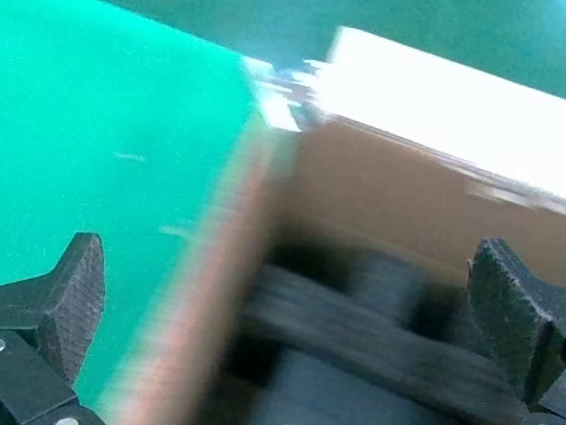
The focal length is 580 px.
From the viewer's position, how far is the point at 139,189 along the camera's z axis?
476 mm

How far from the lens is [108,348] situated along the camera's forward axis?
449 mm

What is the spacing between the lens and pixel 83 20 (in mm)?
511

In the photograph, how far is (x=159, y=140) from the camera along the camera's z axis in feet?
1.59

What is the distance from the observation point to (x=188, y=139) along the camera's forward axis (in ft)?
1.59

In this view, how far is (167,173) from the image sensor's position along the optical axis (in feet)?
1.57

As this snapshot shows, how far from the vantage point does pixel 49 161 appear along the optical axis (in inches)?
18.99

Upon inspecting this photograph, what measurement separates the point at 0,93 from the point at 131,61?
0.388 ft

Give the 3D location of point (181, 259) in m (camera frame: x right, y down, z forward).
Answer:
(-0.082, 0.037, 0.463)

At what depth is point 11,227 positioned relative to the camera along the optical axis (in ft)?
1.55

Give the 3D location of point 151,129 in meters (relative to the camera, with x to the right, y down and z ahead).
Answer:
(-0.112, -0.070, 0.487)

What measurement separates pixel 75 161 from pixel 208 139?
0.11 m

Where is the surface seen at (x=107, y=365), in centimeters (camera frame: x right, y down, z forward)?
(-13.8, 12.0, 44.6)

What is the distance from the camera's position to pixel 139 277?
1.513 feet
